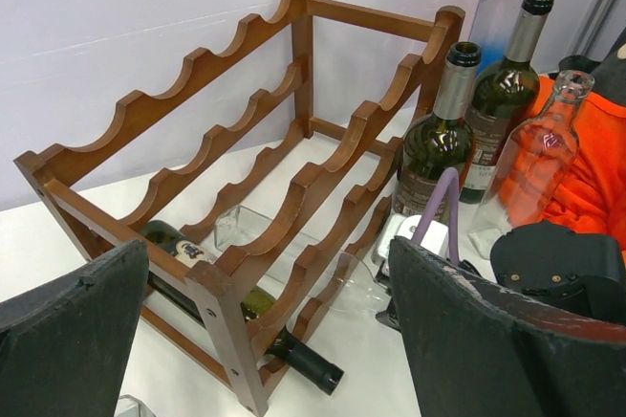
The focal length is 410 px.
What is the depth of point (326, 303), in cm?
49.4
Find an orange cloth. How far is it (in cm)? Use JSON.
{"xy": [610, 199], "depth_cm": 52.8}
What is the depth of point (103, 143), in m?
0.40
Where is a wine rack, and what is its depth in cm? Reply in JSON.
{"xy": [216, 284], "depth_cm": 25.3}
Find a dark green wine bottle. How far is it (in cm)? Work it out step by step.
Position in the image: (436, 150)
Edges: (416, 122), (472, 139)
Span in the image = √((472 - 416)² + (139 - 122)²) = 59 px
Physical span ≈ 6.0 cm
Depth = focal length × physical span / span in the image = 410 × 6.0 / 59 = 41.7 cm
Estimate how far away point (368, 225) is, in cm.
57.4
